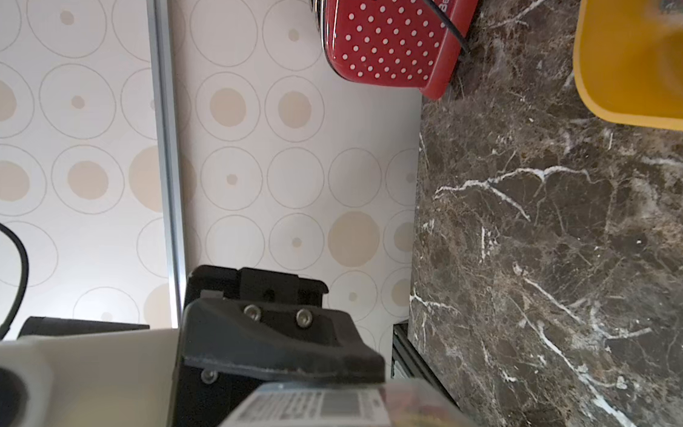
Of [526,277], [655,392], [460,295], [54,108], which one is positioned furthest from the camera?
[54,108]

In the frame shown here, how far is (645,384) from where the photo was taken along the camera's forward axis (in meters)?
0.302

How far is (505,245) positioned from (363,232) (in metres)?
0.353

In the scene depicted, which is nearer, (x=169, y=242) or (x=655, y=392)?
(x=655, y=392)

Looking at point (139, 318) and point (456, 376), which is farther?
point (139, 318)

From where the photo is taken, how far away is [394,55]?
1.773ft

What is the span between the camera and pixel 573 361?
14.58 inches

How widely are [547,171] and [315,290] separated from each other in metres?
0.313

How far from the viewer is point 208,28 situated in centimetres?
66.9

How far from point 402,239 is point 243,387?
67.9 cm

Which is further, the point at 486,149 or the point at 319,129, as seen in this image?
the point at 319,129

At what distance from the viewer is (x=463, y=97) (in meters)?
0.562

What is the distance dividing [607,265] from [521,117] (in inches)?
6.91

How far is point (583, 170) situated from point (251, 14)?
1.800 feet

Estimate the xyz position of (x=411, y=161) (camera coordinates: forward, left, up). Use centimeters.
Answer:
(78.8, -13.6, 9.2)

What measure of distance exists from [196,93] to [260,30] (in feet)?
0.468

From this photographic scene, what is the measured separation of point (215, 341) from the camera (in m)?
0.139

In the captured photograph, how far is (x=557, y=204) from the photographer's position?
0.390 m

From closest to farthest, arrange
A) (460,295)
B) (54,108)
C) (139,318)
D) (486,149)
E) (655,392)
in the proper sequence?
(655,392), (486,149), (460,295), (54,108), (139,318)

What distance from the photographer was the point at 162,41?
2.081 feet

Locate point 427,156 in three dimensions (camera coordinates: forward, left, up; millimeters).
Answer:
(669, -142, 85)

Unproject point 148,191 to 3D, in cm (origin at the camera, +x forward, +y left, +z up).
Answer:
(68.8, 32.0, 3.2)

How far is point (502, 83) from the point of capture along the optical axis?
47.5 centimetres
